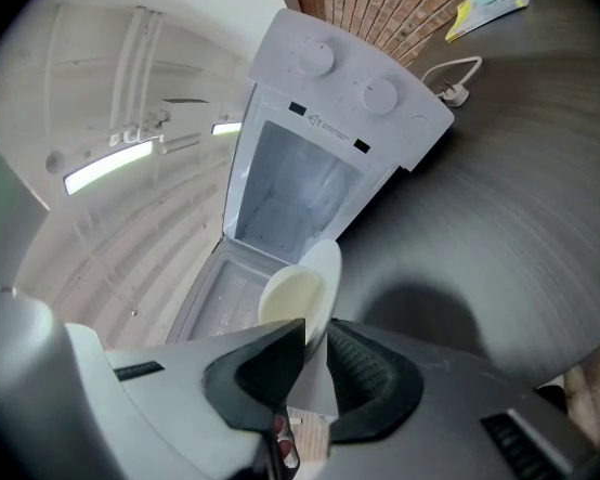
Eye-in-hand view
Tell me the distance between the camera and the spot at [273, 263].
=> 409 millimeters
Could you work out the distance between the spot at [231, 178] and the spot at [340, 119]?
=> 212 millimeters
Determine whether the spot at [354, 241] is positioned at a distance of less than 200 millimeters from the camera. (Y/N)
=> N
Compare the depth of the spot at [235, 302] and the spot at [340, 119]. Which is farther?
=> the spot at [235, 302]
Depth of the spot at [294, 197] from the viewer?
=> 590 millimeters
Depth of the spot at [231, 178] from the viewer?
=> 281 millimeters
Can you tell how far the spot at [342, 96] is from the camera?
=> 143 millimeters
